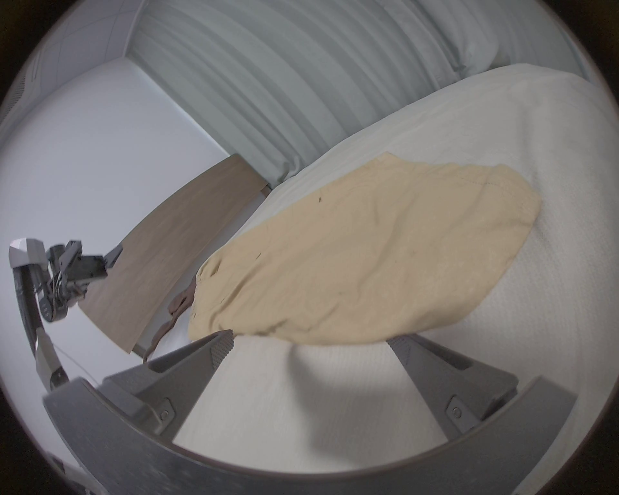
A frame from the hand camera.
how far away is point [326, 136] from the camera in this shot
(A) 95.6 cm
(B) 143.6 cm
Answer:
A
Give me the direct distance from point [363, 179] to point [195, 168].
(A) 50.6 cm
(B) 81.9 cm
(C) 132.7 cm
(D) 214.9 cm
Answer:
C
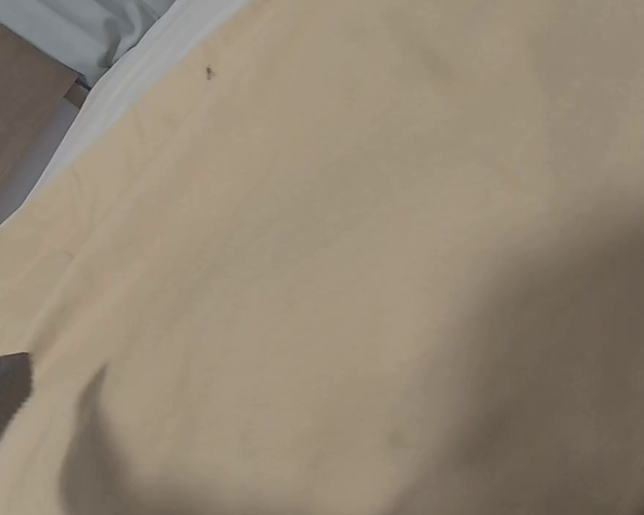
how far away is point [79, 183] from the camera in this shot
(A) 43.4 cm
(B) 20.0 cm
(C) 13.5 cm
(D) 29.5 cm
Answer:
B
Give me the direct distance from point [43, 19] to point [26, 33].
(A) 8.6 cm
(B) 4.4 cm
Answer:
A
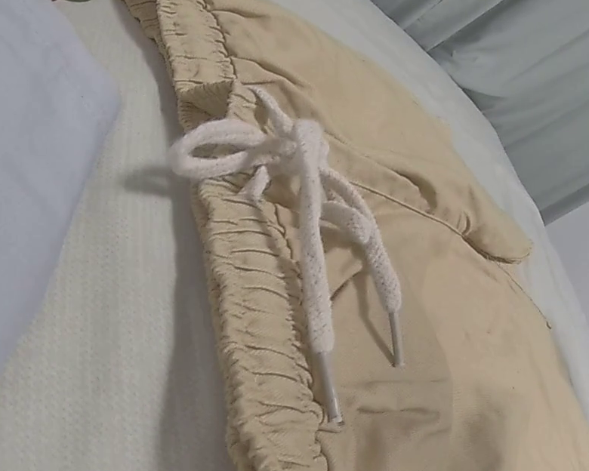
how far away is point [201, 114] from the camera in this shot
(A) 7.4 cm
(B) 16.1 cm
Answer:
B
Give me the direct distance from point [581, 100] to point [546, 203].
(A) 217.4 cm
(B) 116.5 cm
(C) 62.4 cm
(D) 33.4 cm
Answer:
C
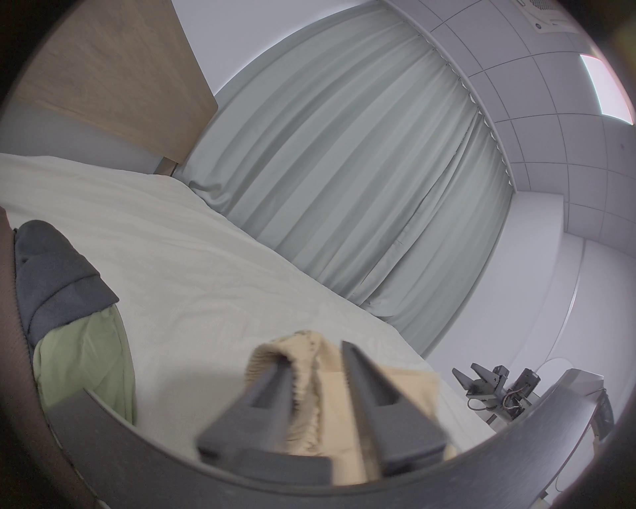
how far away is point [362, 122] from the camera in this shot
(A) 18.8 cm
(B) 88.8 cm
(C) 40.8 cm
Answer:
B
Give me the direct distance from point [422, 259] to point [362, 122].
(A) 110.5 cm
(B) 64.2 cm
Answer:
A
